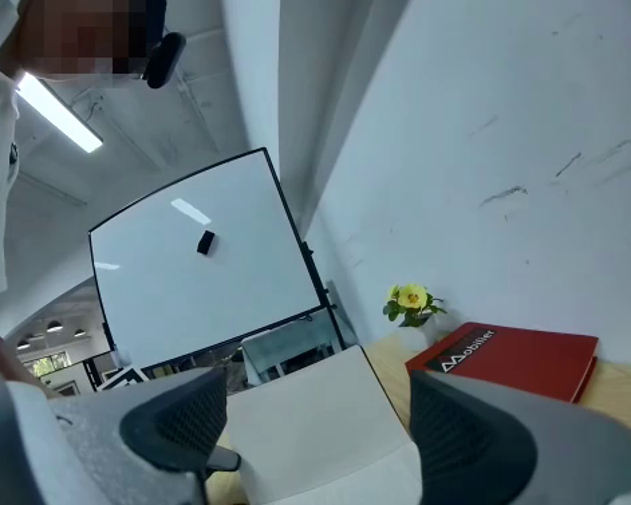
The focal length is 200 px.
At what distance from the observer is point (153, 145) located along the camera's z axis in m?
2.11

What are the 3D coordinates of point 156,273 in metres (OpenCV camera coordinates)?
(-0.807, 0.092, 0.869)

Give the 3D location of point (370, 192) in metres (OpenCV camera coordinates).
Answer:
(0.158, -0.177, 0.573)

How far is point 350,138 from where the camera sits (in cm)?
56.4

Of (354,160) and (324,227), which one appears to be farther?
(324,227)

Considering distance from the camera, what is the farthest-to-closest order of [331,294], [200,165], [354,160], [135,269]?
[200,165] > [331,294] > [135,269] > [354,160]

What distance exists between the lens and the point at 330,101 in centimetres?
56.9

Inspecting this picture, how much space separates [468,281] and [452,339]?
114mm

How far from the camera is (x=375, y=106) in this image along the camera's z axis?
1.342ft

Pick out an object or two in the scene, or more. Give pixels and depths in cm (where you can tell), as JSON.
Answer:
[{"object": "bent white pages", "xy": [322, 498]}, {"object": "whiteboard", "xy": [201, 265], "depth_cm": 90.1}]

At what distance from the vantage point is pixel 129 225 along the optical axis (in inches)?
35.34

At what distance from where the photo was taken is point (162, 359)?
31.12 inches

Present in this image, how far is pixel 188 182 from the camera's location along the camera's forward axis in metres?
0.97

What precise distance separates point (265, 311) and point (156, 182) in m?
3.02

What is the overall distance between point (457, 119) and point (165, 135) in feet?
10.47

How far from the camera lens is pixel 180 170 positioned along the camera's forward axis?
103.15 inches

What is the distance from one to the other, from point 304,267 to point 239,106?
6.787 feet

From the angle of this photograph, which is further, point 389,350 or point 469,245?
point 389,350
